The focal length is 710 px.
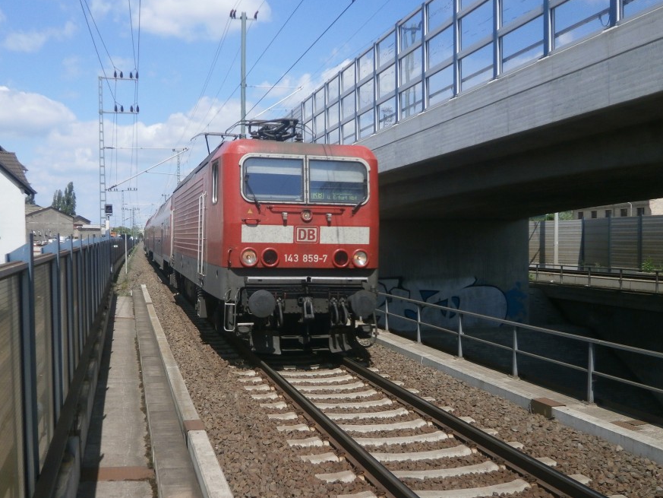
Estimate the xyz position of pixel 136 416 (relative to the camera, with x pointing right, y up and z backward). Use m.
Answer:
(-2.40, -2.05, -8.57)

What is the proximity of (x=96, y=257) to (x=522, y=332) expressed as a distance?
1315 cm

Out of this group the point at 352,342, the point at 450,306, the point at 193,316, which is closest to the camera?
the point at 352,342

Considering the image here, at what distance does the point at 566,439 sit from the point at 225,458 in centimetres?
343

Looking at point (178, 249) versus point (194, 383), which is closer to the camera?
point (194, 383)

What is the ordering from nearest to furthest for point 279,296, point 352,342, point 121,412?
point 121,412
point 279,296
point 352,342

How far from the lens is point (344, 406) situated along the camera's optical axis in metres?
8.70

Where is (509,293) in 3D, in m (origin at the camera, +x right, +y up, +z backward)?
(5.91, -1.49, -23.71)

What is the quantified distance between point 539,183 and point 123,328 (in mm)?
9759

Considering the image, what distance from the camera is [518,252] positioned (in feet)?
79.8

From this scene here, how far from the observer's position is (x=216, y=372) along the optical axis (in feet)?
34.3

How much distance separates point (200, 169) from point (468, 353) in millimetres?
8083

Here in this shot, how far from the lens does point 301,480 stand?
5.98 m

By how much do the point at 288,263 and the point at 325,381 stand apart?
1819 mm

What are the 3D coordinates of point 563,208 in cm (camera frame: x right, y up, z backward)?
(712, 123, -2216)

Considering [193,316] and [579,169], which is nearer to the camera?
[579,169]

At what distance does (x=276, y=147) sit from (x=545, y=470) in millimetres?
6507

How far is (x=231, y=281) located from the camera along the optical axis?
1030cm

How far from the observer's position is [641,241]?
29.9 metres

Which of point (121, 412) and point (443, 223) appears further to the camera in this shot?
point (443, 223)

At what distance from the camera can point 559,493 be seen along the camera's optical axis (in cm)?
576

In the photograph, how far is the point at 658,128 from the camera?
10522 mm

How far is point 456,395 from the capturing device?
9130 millimetres
